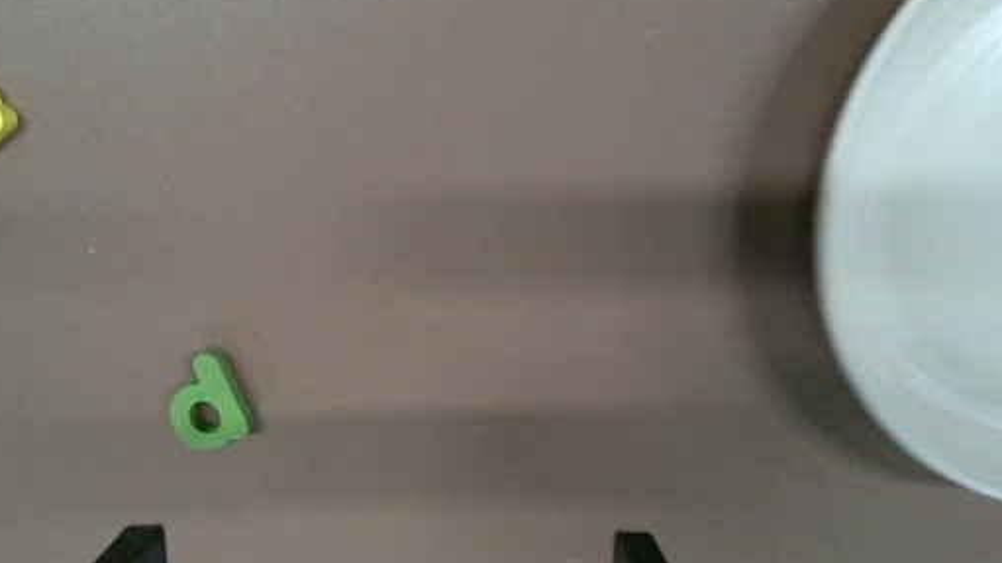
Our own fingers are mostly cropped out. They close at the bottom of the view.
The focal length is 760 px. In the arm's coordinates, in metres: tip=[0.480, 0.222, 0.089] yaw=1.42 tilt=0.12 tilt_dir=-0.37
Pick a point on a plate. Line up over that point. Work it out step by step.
Plate: at (944, 189)
Where the gripper would land: (418, 382)
Gap right in the image ≈ 0.163 m
Gap up in the image ≈ 0.065 m
Image right, in the arm's axes = (cos(yaw), sin(yaw)) = (cos(1.42), sin(1.42)) = (0.150, 0.989)
Image up, in the arm's axes = (-sin(yaw), cos(yaw)) = (-0.989, 0.150)
Move = gap right × image right + gap up × image up = 0.163 × (0.150, 0.989) + 0.065 × (-0.989, 0.150) = (-0.040, 0.171) m
Target = tip + move = (0.480, 0.222) + (-0.040, 0.171) = (0.440, 0.393) m
Length of the move = √((-0.040)² + 0.171²) = 0.176 m
Lined up to begin with (within 0.02 m)? 0.176 ≥ 0.02, so no
